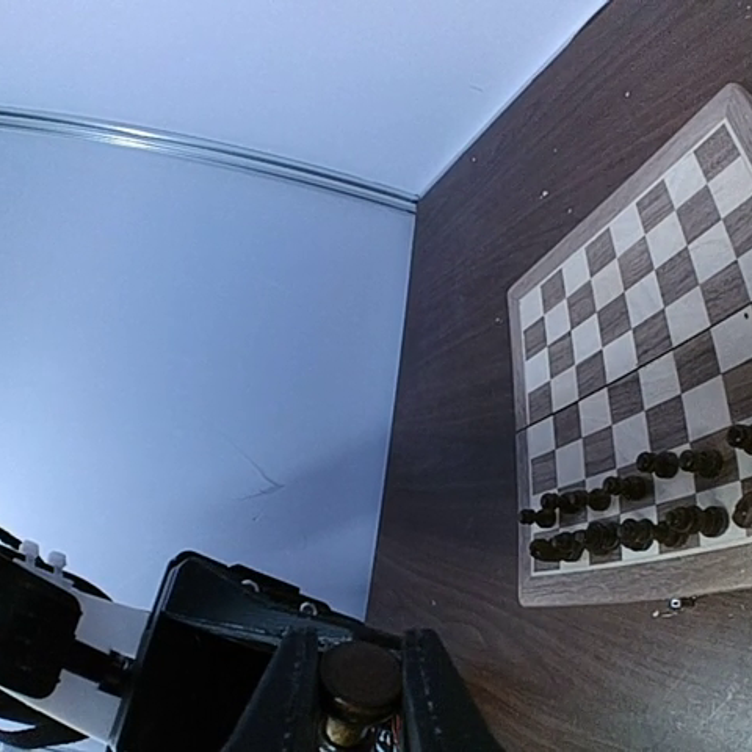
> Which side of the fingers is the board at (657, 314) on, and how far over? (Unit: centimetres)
19.1 cm right
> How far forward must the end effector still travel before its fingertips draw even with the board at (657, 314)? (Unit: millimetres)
about 225 mm
